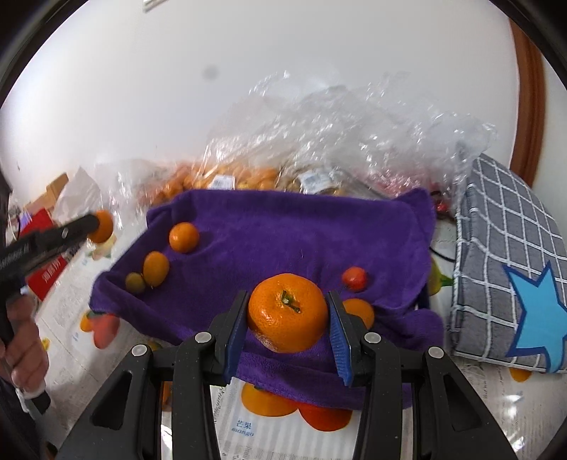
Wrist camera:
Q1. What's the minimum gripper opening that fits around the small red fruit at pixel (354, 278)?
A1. 2.4 centimeters.

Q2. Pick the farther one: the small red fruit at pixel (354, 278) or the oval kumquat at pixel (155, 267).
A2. The oval kumquat.

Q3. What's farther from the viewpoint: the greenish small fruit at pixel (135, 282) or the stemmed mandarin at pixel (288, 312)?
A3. The greenish small fruit.

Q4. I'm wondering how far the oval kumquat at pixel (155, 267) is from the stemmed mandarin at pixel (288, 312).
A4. 18.8 centimeters.

